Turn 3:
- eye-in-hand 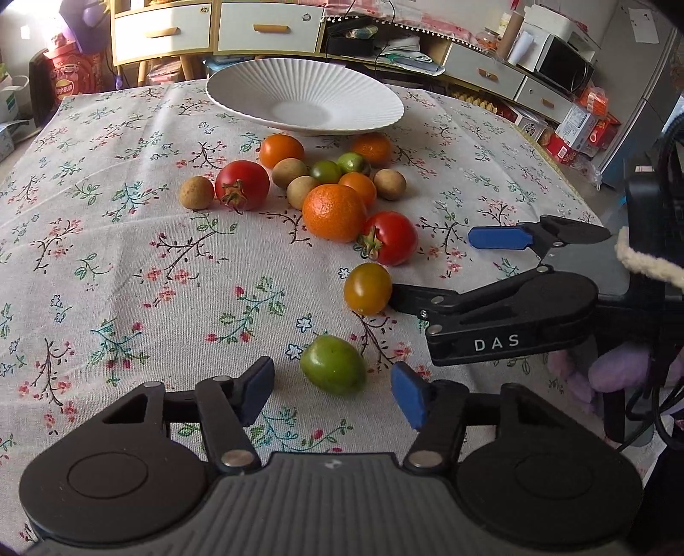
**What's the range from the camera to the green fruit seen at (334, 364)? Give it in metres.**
0.146 metres.

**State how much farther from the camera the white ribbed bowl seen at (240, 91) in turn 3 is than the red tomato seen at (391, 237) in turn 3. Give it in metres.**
0.088 metres.

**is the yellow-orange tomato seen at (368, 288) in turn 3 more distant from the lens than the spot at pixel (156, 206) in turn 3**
No.

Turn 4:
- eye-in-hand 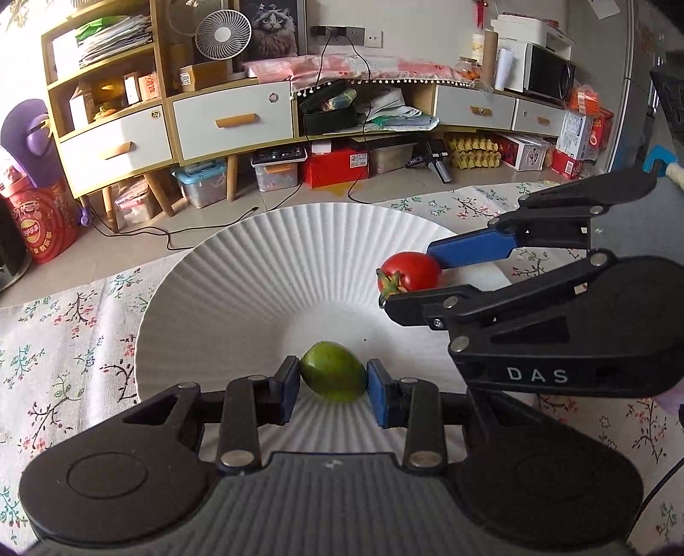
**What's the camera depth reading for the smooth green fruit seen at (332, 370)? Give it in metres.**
0.142 metres.

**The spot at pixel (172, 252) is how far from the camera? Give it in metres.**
0.828 metres.

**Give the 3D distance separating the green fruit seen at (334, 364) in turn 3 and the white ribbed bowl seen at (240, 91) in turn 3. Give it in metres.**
0.306 metres.

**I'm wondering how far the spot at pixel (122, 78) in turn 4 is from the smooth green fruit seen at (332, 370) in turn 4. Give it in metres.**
1.138 metres.

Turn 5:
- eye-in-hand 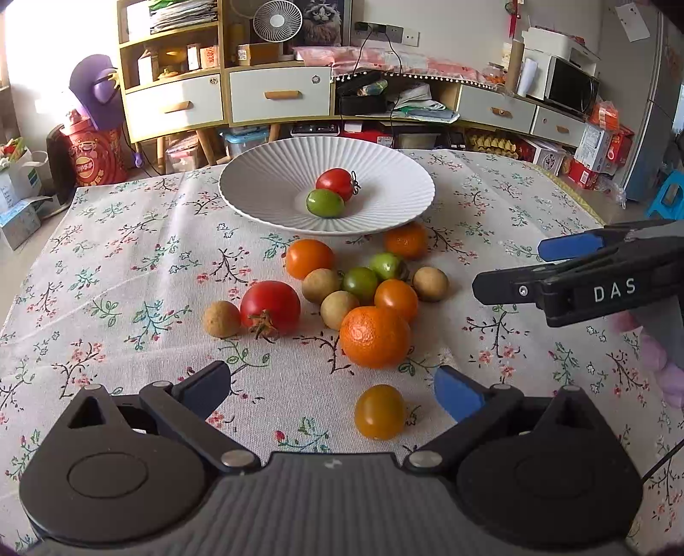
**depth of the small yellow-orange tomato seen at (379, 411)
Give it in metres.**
0.154 metres.

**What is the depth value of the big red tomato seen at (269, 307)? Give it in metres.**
0.190 metres.

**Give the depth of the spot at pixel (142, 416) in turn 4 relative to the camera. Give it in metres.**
0.073 metres.

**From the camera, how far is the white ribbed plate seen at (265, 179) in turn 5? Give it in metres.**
0.318 metres.

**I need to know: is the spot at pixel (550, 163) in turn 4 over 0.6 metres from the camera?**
Yes.

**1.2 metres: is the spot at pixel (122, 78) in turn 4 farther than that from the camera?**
No.

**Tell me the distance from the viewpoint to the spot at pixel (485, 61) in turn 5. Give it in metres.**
1.154 metres.

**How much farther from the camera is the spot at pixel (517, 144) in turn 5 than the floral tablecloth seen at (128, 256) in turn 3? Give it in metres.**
1.154 metres.

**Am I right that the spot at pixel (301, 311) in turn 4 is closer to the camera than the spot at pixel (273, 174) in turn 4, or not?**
Yes.

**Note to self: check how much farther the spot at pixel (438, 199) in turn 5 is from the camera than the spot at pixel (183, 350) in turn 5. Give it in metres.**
0.151 metres.

